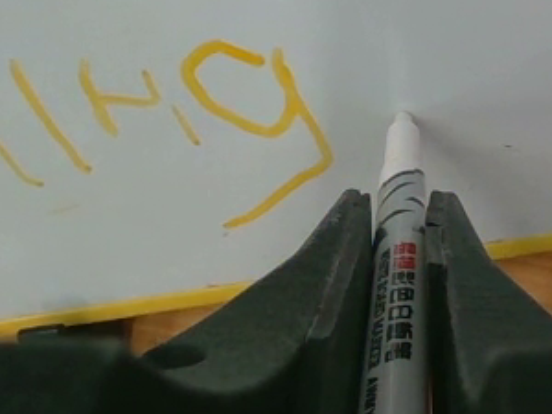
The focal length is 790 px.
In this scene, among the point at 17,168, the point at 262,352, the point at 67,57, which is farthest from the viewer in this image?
the point at 17,168

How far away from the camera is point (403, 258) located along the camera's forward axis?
0.12m

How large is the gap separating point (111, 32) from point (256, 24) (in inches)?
1.32

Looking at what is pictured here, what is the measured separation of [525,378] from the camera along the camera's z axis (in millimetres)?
34

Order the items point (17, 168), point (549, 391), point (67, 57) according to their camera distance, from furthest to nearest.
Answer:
point (17, 168) → point (67, 57) → point (549, 391)

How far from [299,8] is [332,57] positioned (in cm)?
1.4

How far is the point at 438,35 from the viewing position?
17.4cm

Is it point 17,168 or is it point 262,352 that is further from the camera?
point 17,168

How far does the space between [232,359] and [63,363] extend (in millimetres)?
43

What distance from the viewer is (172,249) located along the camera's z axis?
225 mm

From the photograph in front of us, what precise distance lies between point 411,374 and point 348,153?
0.336ft

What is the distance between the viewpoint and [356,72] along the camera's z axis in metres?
0.18

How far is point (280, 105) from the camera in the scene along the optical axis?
0.19m

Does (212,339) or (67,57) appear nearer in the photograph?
(212,339)

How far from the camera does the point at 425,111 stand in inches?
7.37

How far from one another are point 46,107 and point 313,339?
0.448ft

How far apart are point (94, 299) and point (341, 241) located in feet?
0.45

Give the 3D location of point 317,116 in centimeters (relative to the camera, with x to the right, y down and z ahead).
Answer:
(1.1, -2.2, 19.3)

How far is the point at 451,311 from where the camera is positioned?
0.299 ft

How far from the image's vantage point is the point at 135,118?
201 millimetres

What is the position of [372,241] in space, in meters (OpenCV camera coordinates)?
(0.016, 0.006, 0.133)

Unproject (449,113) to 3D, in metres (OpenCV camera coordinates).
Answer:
(0.042, -0.022, 0.186)
